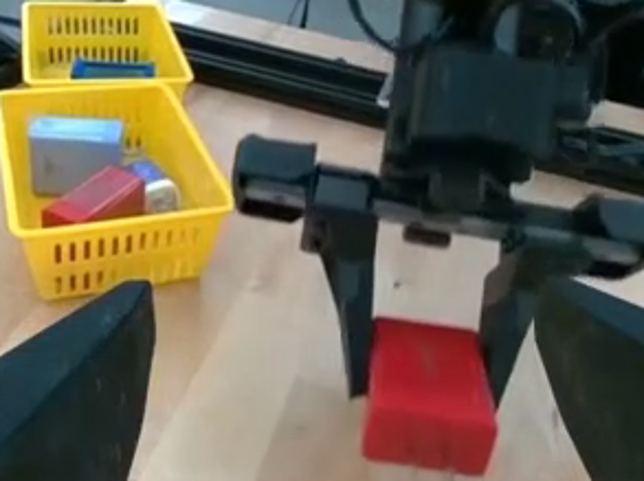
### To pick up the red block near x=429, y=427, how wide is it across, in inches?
It's about 1.7 inches across.

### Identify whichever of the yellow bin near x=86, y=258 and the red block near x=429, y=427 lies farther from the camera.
Farther: the yellow bin

